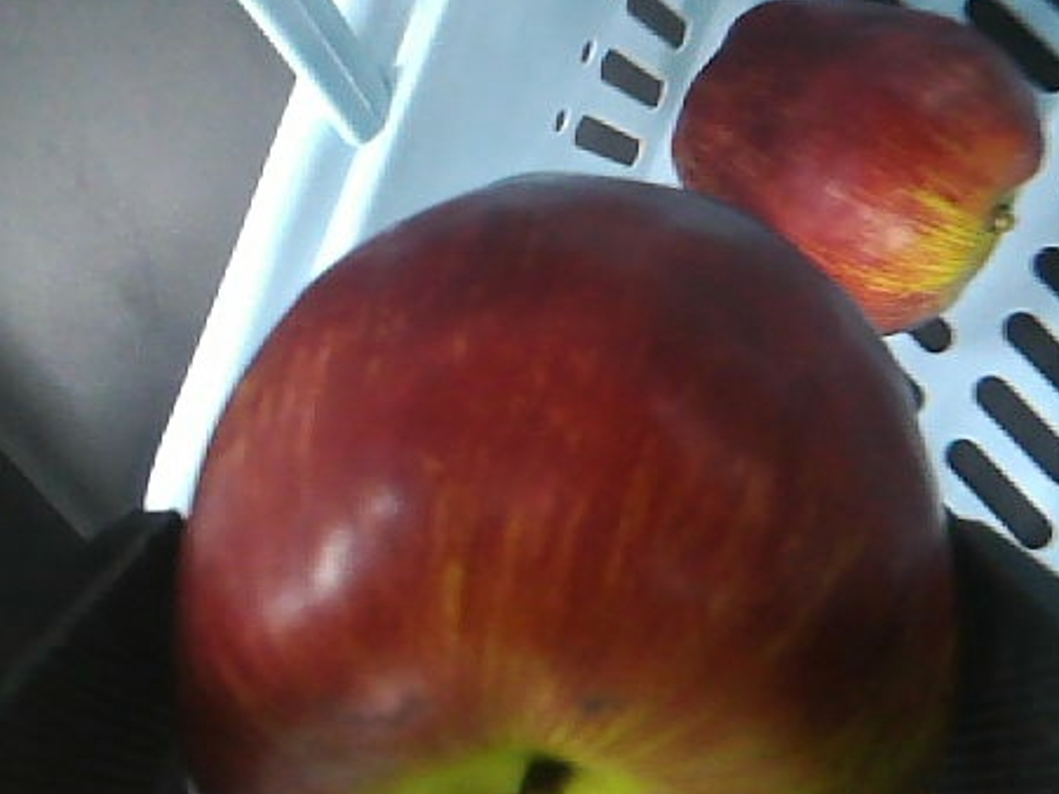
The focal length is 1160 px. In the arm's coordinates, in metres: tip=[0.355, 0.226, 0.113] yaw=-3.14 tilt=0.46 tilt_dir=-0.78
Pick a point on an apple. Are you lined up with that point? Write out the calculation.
Apple: pixel (567, 602)
Where the gripper would land: (577, 608)
Offset right in the picture ~ 0.010 m
Offset up in the picture ~ 0.011 m
Picture right, in the arm's axes = (cos(yaw), sin(yaw)) = (cos(-3.14), sin(-3.14)) = (-1.000, -0.002)
Picture up, in the arm's axes = (-sin(yaw), cos(yaw)) = (0.002, -1.000)
Move = offset right * picture right + offset up * picture up = 0.010 * (-1.000, -0.002) + 0.011 * (0.002, -1.000) = (-0.010, -0.011) m
Goal = tip + move = (0.355, 0.226) + (-0.010, -0.011) = (0.345, 0.215) m
Length of the move = sqrt((-0.010)**2 + (-0.011)**2) = 0.015 m
Lined up (within 0.02 m)? 0.015 < 0.02, so yes
